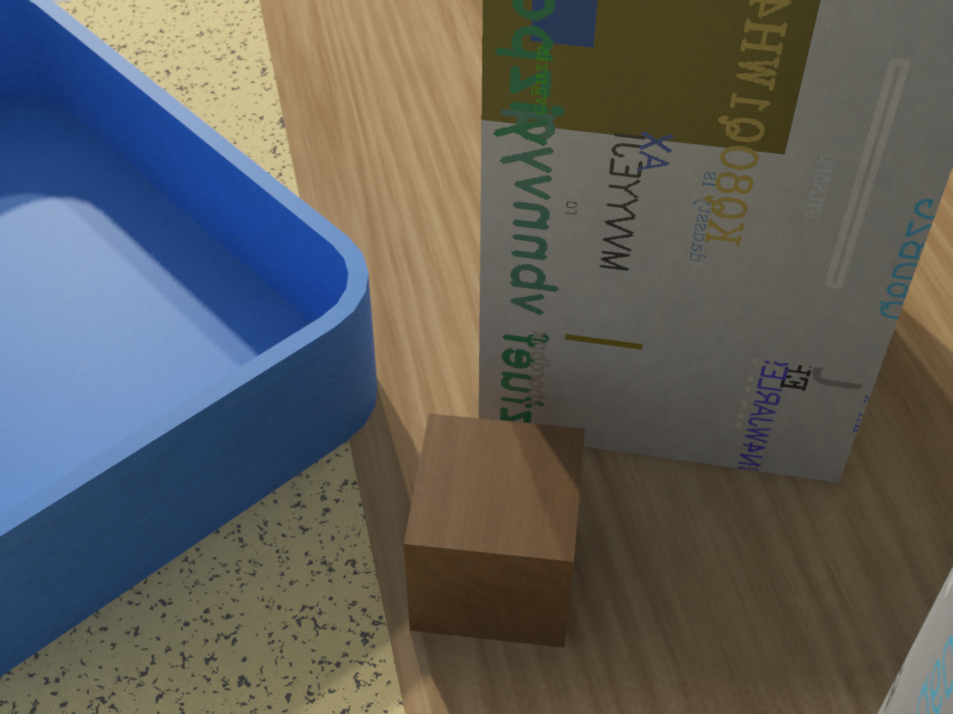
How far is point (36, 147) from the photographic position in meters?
0.33

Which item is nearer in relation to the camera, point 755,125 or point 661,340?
point 755,125

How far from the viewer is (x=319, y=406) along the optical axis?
0.25 m

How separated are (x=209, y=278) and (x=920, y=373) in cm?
16.0

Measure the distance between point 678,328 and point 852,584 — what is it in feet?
0.20

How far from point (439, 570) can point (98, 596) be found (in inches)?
2.60

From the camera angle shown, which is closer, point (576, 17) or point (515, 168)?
point (576, 17)

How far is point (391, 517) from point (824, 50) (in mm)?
122

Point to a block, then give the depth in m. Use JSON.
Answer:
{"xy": [494, 530], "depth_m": 0.219}

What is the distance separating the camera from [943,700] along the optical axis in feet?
0.37

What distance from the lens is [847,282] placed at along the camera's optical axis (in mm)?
220

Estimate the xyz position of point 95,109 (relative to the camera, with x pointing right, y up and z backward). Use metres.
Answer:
(-0.095, 0.061, -0.320)

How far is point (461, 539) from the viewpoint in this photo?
217 mm

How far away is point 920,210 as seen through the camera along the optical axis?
0.21 meters

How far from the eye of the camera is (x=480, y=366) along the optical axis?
25.3 centimetres

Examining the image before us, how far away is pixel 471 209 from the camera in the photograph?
1.037 ft

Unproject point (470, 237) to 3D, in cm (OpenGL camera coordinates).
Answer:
(-0.1, 2.9, -30.9)

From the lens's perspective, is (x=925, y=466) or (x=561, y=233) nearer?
(x=561, y=233)
